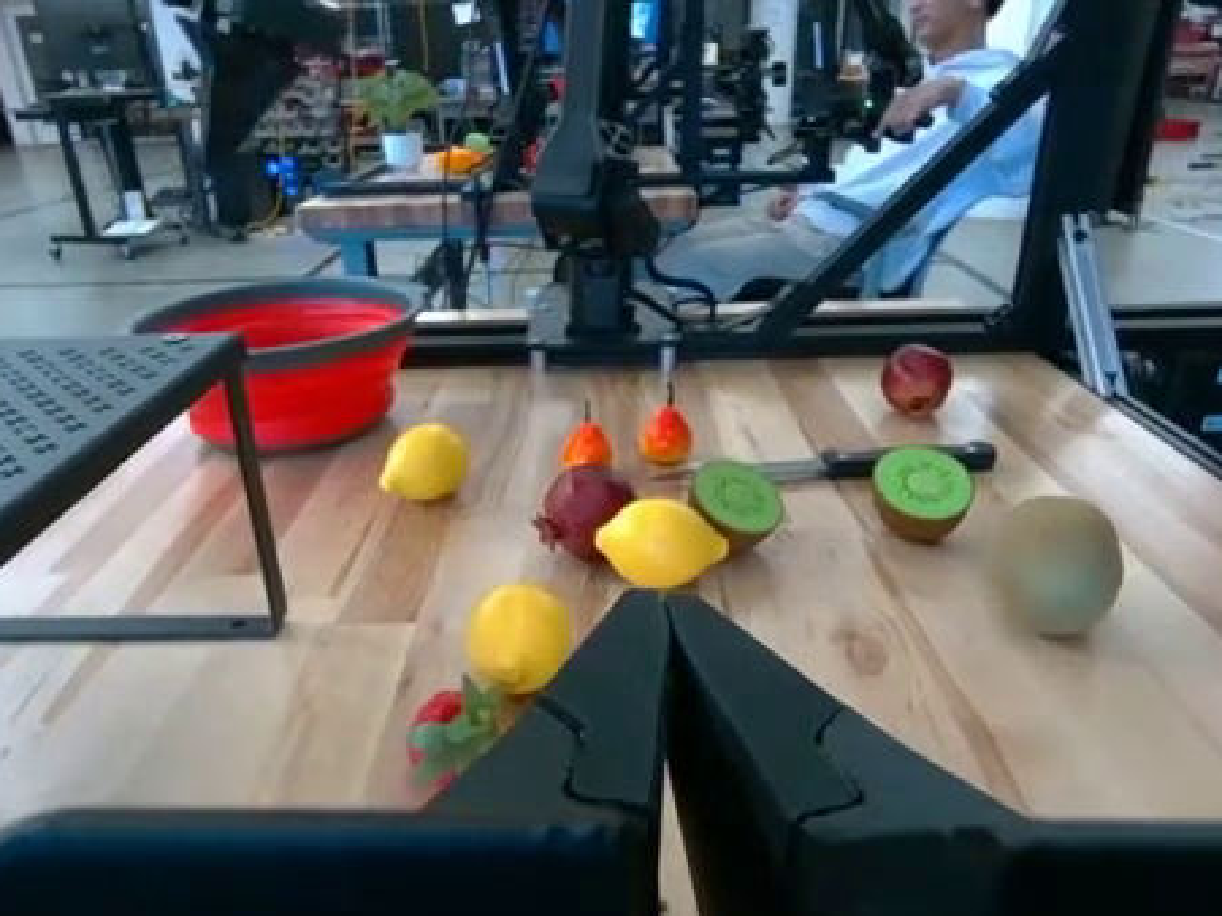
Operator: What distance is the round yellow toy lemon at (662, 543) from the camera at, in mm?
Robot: That's 411 mm.
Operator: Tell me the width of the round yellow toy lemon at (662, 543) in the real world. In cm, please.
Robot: 4.5 cm wide.
